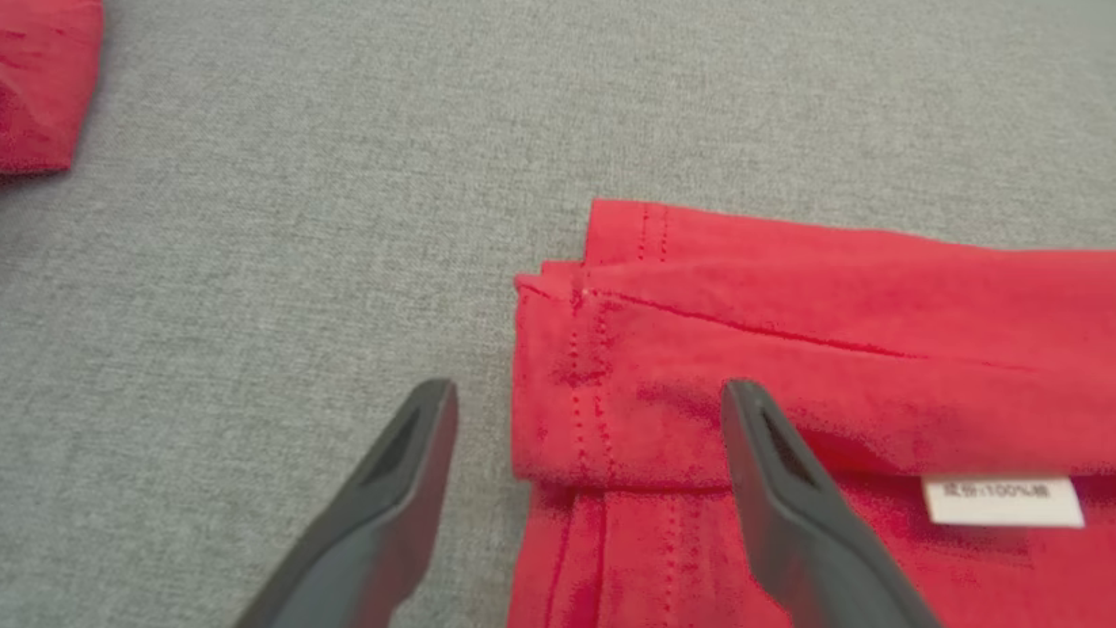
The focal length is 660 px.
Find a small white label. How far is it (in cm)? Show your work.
Position in the image: (1001, 502)
Edges: (926, 501), (1078, 501)
Size in pixels = 1078 - 926 = 152 px
Actual size ≈ 2.8 cm
Depth = focal length × actual size / size in pixels = 660 × 2.8 / 152 = 12.2 cm
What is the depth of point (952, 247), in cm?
16.2
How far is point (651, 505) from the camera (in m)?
0.119
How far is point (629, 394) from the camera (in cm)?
11.9
